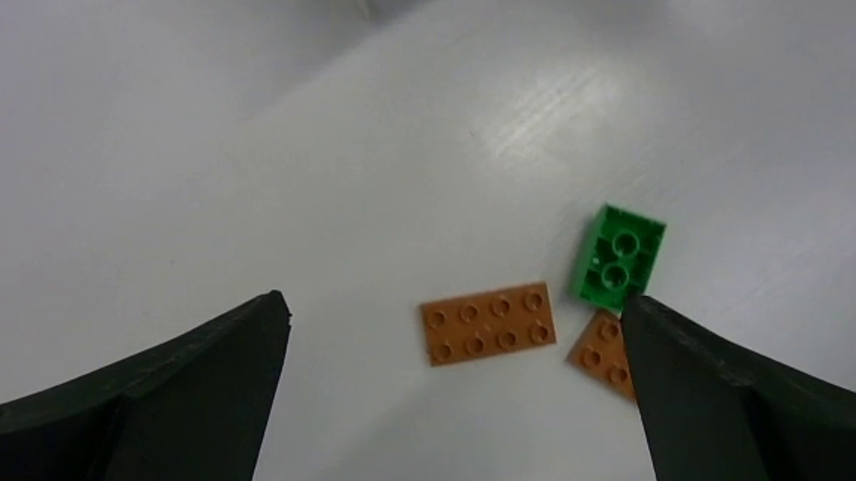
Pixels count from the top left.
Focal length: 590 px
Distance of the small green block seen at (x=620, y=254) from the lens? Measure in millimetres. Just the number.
284
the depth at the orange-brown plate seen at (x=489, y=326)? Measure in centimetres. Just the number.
29.0
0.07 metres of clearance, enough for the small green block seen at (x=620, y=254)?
yes
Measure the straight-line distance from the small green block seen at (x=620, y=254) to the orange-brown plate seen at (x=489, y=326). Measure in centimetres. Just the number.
7.3
